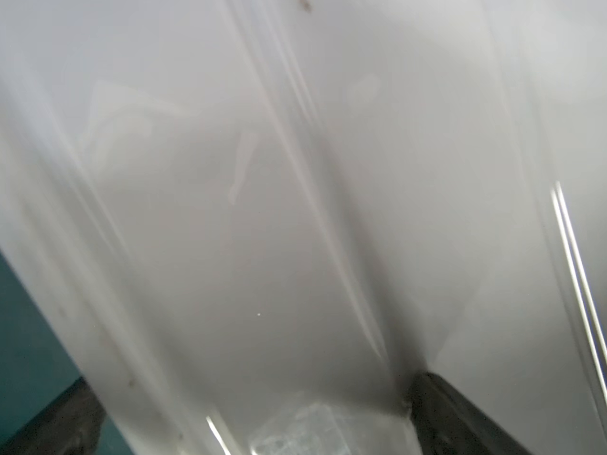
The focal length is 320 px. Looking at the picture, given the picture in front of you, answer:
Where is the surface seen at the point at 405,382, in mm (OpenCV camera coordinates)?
(33, 48, 113)

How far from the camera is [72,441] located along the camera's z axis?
0.08 m

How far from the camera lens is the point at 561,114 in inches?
3.55

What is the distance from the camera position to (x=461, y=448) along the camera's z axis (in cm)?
8.6

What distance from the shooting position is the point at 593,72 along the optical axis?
0.09 m

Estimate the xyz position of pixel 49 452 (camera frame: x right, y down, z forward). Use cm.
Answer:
(-5.7, 4.7, 6.7)

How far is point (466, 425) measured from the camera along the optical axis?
0.271 ft

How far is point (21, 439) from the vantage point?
0.06 metres

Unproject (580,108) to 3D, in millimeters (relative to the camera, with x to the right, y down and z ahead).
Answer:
(70, -29, 90)

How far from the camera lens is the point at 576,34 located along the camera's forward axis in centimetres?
8.4

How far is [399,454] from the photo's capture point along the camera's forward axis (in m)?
0.12

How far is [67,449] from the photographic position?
7.5 cm
